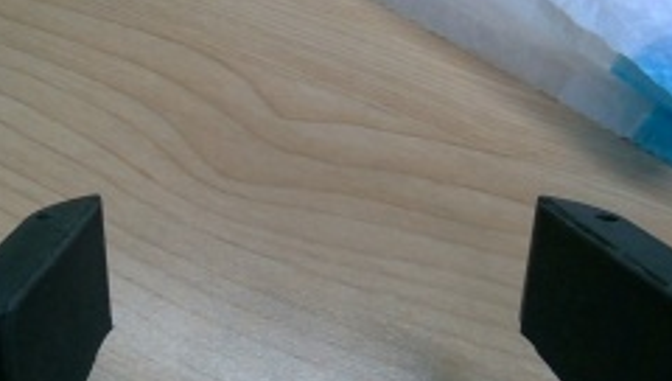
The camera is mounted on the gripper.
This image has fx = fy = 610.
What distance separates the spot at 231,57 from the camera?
17.5 cm
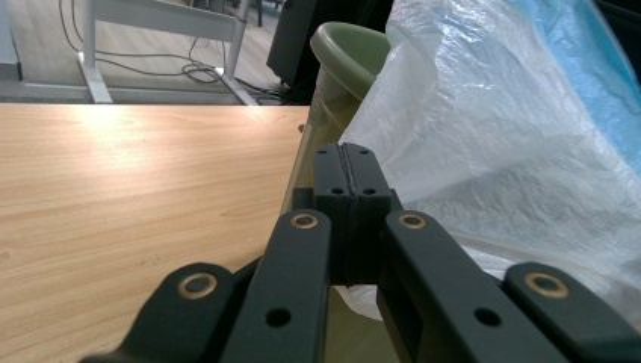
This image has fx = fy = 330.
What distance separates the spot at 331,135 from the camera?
17.4 cm
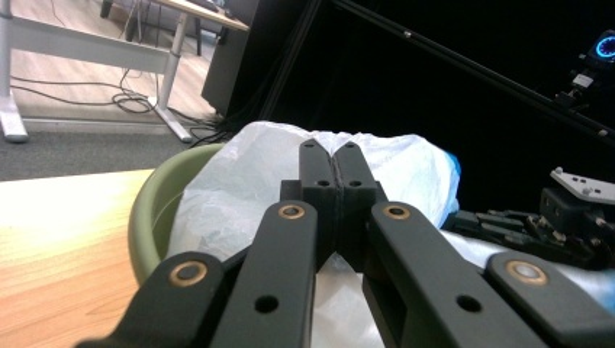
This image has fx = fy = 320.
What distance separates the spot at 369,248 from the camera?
8.4 cm
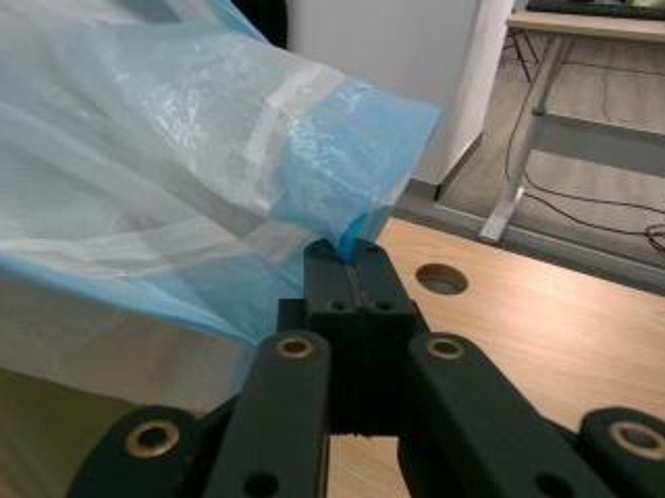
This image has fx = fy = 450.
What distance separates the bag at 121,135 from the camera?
15.2 cm
